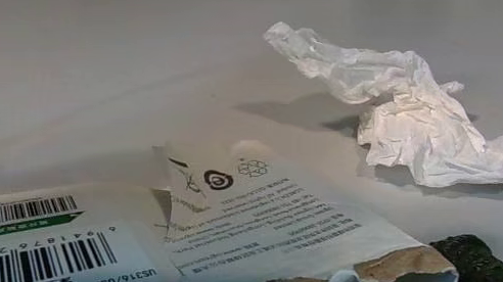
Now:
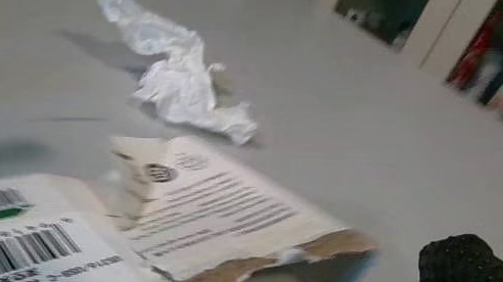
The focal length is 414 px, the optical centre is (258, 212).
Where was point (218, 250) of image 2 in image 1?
moved
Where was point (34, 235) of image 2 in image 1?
moved
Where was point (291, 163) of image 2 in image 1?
out of view
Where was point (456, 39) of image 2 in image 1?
out of view
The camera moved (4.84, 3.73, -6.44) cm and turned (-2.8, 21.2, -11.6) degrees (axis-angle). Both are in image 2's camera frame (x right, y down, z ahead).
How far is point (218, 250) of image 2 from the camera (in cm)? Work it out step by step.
Match in image 1: it moved, so can't triangulate
Depth by eye ≈ 11.3 cm
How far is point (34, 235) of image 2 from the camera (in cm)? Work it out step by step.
Match in image 1: it moved, so can't triangulate
Depth by eye ≈ 10.0 cm
